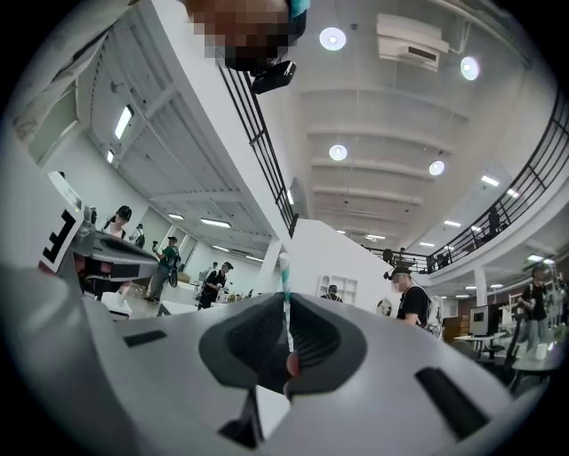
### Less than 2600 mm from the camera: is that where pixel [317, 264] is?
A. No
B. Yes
A. No

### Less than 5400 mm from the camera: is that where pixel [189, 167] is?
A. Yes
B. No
A. Yes

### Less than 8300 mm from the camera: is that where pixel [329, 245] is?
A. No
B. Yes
B. Yes

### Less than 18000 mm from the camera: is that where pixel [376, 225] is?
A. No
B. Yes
B. Yes

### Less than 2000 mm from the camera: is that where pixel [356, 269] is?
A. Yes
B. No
B. No

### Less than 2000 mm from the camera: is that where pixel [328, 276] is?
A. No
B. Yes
A. No

